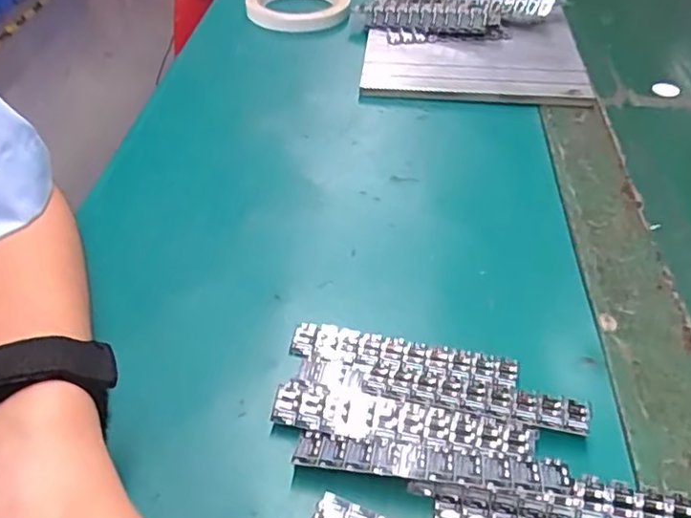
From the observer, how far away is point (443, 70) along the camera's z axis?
0.514 m

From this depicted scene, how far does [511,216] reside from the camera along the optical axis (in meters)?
0.382

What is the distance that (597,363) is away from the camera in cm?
30.2

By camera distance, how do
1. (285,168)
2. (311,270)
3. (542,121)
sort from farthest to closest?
(542,121) → (285,168) → (311,270)

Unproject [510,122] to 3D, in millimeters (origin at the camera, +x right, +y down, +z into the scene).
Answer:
(124, -102, 469)

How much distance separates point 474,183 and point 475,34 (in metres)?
0.205

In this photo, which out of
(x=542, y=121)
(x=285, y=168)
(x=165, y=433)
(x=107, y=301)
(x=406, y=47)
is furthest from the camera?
(x=406, y=47)

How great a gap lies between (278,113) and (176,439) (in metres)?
0.283

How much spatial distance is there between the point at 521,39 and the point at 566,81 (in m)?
0.081

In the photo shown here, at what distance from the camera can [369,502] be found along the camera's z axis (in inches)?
9.85

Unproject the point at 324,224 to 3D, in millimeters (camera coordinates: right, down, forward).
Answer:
(-13, -21, 378)

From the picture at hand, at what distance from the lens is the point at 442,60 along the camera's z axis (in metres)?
0.526

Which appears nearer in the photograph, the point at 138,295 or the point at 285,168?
the point at 138,295

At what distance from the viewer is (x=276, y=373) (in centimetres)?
29.4

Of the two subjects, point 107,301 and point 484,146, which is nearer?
point 107,301

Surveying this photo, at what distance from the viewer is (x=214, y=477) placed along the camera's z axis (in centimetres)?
25.6

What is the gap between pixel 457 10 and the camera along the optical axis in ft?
1.794

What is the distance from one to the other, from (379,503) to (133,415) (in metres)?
0.114

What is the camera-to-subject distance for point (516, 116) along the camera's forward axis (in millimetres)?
477

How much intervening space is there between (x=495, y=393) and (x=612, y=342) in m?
0.075

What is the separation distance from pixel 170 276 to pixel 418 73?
286 mm

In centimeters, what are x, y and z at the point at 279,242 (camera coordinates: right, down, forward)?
(-3.9, -1.0, 36.2)

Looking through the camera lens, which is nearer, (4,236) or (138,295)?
(4,236)
